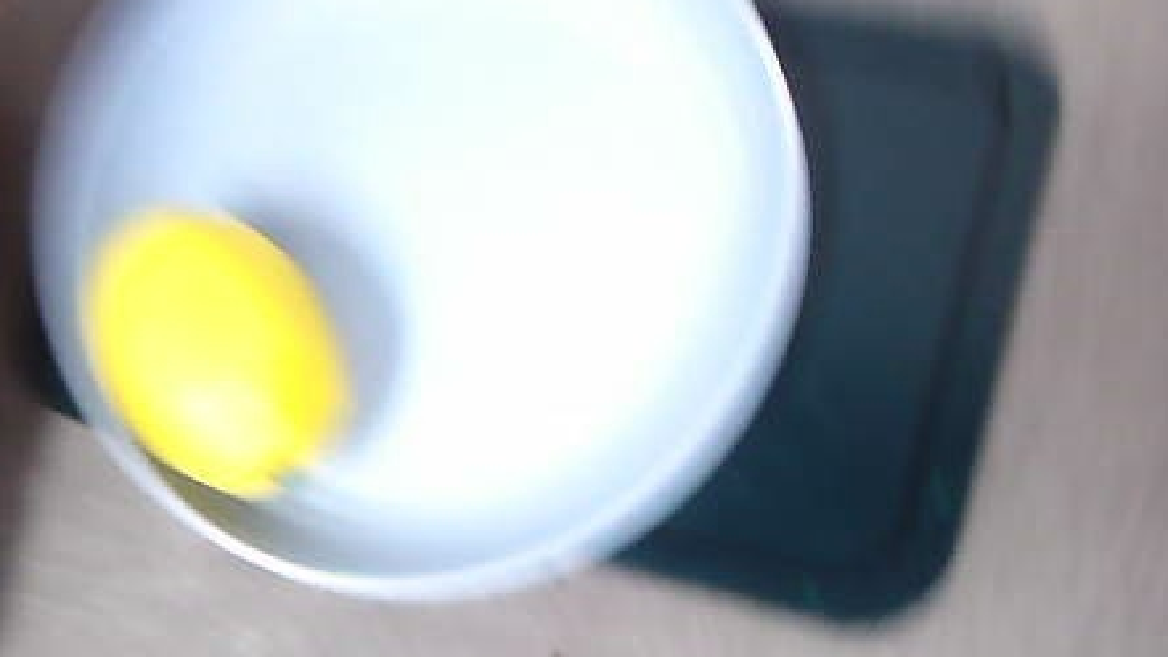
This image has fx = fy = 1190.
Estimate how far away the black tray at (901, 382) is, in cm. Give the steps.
Physical size ~ 16.0 cm
Edges: (778, 605), (914, 16)
Apparent size = sqrt((914 - 778)**2 + (605 - 16)**2) = 604 px
Distance = focal length * physical size / apparent size = 1190 * 16.0 / 604 = 31.5 cm
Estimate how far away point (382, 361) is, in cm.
32.3
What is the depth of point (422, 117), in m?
0.328
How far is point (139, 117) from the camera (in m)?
0.328
